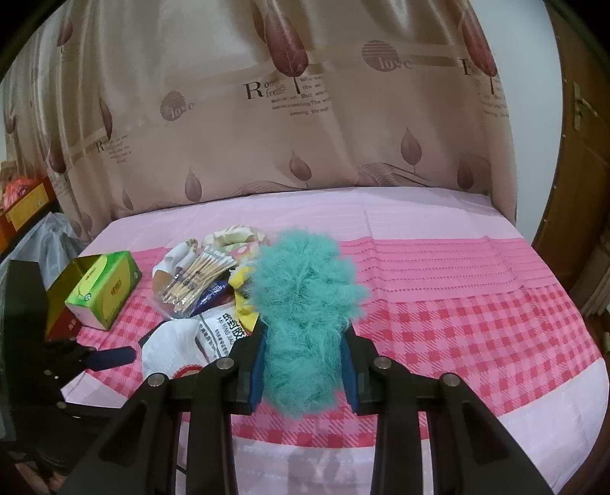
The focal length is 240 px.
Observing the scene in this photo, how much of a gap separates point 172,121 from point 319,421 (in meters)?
0.652

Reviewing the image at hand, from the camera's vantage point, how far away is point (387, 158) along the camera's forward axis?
0.481 m

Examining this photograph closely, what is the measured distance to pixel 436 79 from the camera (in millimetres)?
334

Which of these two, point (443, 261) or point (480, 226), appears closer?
point (443, 261)

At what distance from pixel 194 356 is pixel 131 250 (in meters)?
0.405

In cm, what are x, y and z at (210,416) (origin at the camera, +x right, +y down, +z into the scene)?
(-2.6, 4.4, 5.0)

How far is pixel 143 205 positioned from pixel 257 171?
400mm

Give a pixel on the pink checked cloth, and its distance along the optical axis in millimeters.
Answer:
(458, 324), 219 millimeters

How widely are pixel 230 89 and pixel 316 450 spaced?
611 mm

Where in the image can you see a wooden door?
(580,171)

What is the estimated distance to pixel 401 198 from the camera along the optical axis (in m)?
0.468

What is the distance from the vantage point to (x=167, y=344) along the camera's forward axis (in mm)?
194

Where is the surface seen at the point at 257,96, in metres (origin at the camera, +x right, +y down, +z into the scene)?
(-0.101, -0.345, 0.408)

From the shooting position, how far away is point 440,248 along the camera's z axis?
12.96 inches

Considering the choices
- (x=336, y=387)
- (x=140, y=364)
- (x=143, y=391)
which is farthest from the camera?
(x=140, y=364)

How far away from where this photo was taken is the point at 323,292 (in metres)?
0.118

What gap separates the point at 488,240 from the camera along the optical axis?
1.070 feet

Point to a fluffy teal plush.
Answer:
(305,305)

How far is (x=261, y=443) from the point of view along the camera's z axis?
0.501 feet

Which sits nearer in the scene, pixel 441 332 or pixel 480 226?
pixel 441 332

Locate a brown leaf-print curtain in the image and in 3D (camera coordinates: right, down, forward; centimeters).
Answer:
(305, 114), at (0.2, -27.7, 39.4)
